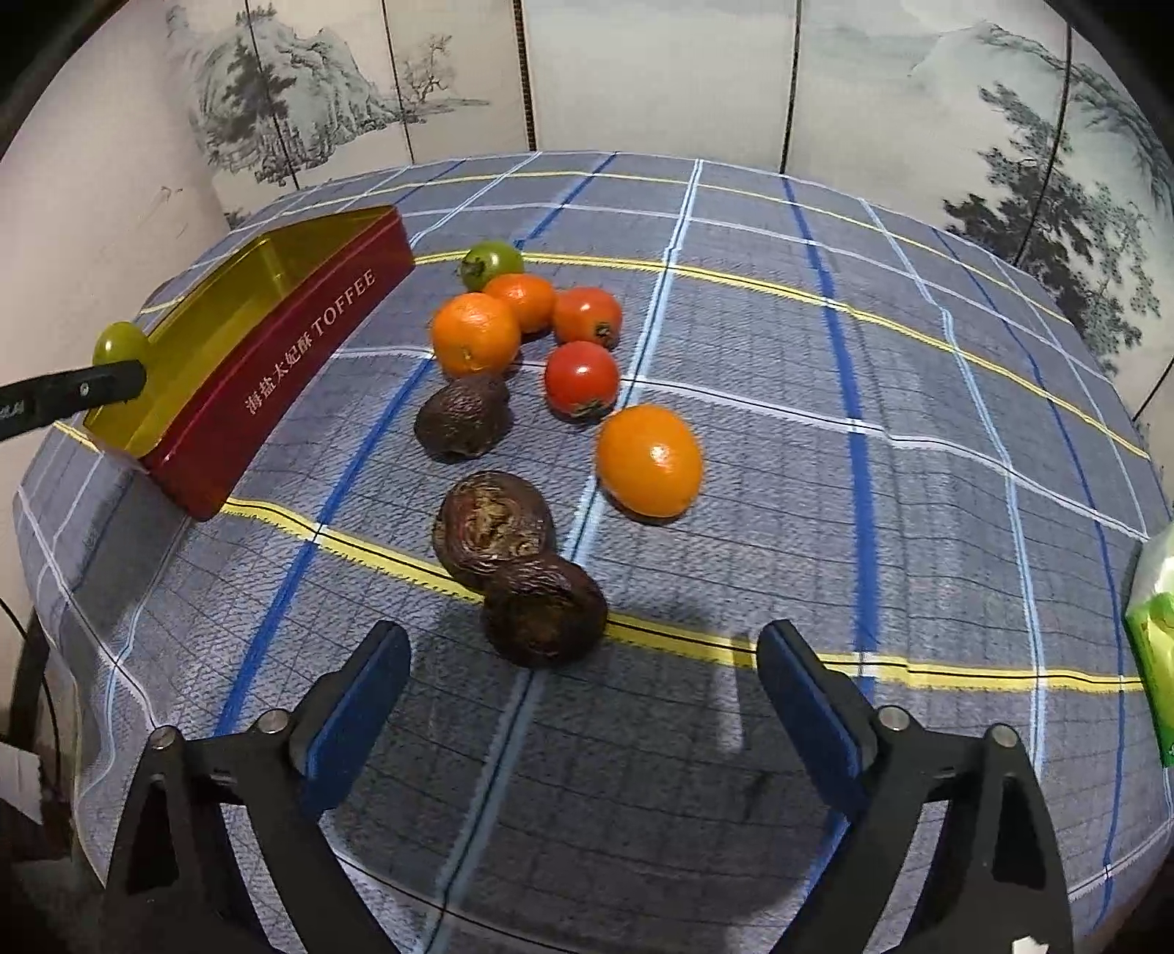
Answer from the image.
**A rangefinder aimed at the dark brown fruit near 544,614 accidentally measured the green fruit near 491,260 instead. Is the resulting reading for the dark brown fruit near 544,614 too low or too high?**
Too high.

**Using a depth slice that isolates whichever of the green fruit near 491,260 and the dark brown fruit near 544,614 is nearer, would the slice exclude the dark brown fruit near 544,614?**
No.

